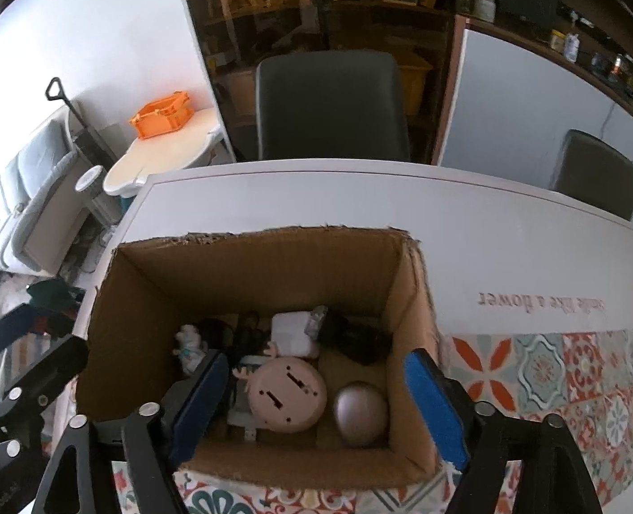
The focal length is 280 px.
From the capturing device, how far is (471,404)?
0.222ft

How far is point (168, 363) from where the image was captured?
0.246 meters

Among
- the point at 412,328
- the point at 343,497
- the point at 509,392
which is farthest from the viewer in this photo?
the point at 509,392

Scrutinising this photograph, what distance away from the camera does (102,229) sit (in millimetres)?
1520

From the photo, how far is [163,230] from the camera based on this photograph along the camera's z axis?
0.407 metres

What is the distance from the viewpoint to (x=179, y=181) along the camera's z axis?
480mm

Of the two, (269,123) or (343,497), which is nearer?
(343,497)

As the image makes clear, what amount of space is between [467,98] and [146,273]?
927 mm

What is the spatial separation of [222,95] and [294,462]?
114.3 cm

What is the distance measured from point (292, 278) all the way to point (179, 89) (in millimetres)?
1473

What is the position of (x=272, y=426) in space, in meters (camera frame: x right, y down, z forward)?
(-0.038, 0.143, 0.202)

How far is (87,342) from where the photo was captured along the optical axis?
0.143 meters

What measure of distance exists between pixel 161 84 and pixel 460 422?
167.5 centimetres

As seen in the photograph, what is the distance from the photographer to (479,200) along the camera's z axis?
38.9cm

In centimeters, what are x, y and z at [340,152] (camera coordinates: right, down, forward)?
(6.4, -28.6, 71.8)

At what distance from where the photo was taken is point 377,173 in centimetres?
43.4

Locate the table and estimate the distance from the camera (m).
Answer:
[490,240], 0.344 m

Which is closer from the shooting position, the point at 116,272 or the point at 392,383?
the point at 116,272
